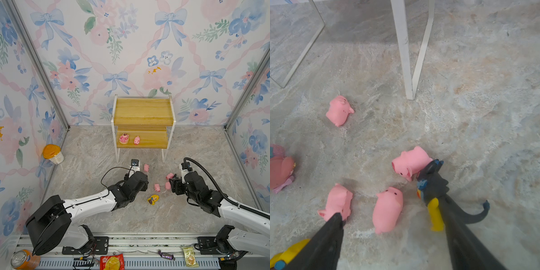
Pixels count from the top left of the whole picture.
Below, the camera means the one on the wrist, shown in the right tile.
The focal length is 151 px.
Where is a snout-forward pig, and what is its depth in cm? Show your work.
Location: (412, 162)
Opposite edges: (398, 173), (423, 150)
Apparent size = √((423 − 398)² + (173 − 150)²) = 34 px
Real size ≈ 4.2 cm
Depth = focal length × real size ÷ apparent size = 151 × 4.2 ÷ 34 = 18.7 cm
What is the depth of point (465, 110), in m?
0.23
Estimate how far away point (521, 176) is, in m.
0.18
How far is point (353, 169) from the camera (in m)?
0.22
